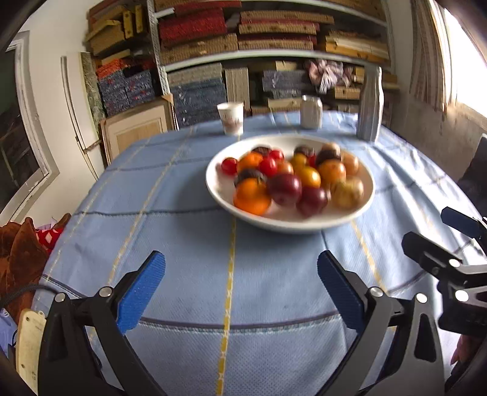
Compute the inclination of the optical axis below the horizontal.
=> around 39°
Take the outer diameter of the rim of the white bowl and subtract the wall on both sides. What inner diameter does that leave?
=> around 23cm
